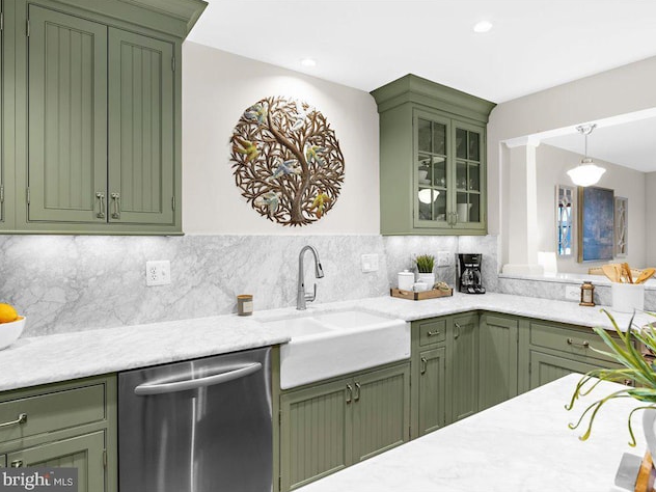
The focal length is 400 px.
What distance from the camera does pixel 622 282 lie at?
98.5 inches

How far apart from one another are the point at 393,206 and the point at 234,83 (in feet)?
4.56

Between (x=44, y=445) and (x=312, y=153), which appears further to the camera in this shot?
(x=312, y=153)

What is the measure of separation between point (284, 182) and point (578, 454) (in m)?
2.12

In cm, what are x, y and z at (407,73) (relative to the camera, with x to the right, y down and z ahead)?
(55, -119, 274)

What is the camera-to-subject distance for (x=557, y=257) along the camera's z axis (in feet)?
17.1

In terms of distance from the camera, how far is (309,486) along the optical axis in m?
0.74

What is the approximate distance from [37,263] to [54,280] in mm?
106

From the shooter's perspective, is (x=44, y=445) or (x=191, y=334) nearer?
(x=44, y=445)

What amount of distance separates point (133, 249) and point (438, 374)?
197 cm

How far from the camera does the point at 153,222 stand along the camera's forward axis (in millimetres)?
1890

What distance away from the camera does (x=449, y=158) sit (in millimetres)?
3136

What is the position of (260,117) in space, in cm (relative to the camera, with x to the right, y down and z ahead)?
(-43, -80, 251)

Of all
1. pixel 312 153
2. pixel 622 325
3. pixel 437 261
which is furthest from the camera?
pixel 437 261

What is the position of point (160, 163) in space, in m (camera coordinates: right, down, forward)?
(-0.80, -0.39, 1.91)

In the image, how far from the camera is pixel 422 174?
299cm

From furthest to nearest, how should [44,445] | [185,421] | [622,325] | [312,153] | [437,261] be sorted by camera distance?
[437,261], [312,153], [622,325], [185,421], [44,445]

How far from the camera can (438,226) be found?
305 cm

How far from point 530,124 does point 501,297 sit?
1371 millimetres

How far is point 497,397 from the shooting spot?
8.92 feet

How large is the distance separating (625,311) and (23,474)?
3099 millimetres

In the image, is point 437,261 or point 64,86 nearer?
point 64,86

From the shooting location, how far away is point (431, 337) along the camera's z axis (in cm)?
253
